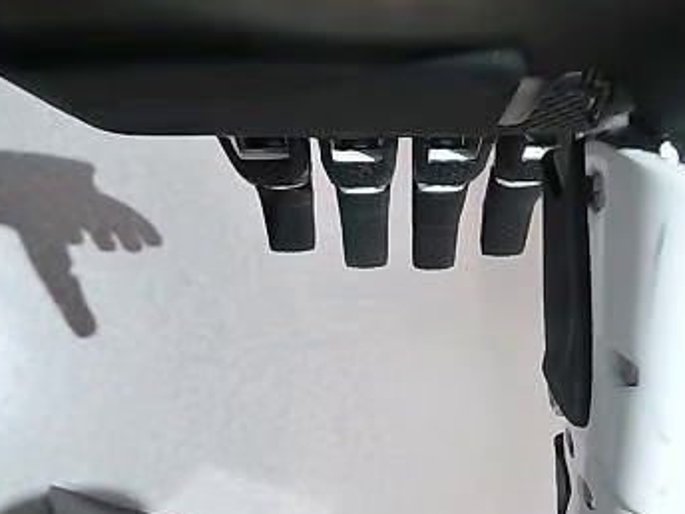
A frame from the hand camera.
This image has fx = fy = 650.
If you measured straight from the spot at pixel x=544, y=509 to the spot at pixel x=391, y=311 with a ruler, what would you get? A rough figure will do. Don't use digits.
forty-four centimetres
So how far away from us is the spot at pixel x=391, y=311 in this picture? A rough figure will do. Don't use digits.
eighty-three centimetres
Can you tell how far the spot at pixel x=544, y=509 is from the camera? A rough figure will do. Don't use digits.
ninety-seven centimetres
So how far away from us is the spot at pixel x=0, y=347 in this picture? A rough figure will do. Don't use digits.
sixty centimetres
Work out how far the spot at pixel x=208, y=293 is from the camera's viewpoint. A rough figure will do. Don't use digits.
seventy centimetres
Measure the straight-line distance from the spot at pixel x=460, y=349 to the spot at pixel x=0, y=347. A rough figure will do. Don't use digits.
fifty-six centimetres
